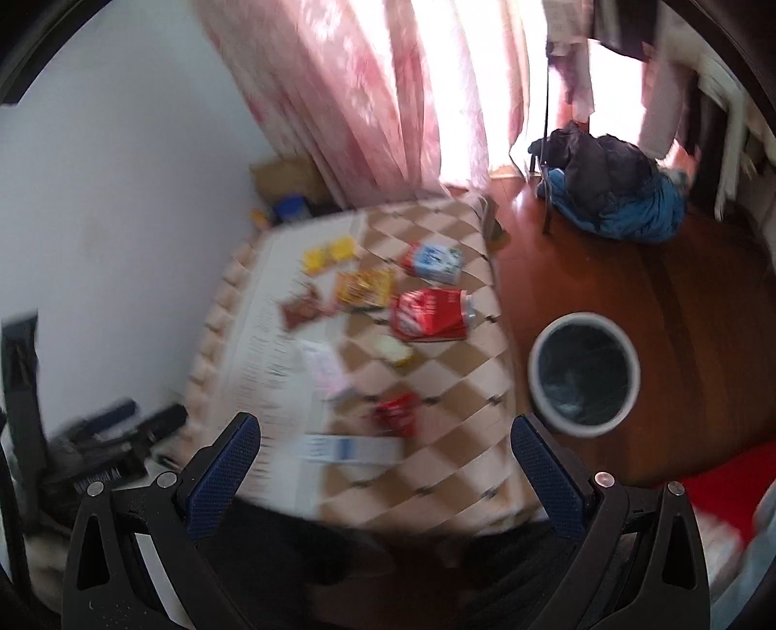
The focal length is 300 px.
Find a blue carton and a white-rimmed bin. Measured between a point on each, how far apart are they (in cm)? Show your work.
Blue carton: at (433, 263), depth ≈ 45.0 cm
White-rimmed bin: at (585, 374), depth ≈ 63.2 cm
Offset in the image plane ≈ 48.5 cm
Depth offset = 63.2 - 45.0 = 18.2 cm
Straight-line distance = √(offset in the image plane² + depth offset²) = √(48.5² + 18.2²) = 51.8 cm
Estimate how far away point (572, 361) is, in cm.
64.4
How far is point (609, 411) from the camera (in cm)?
49.2
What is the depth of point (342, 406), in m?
0.423
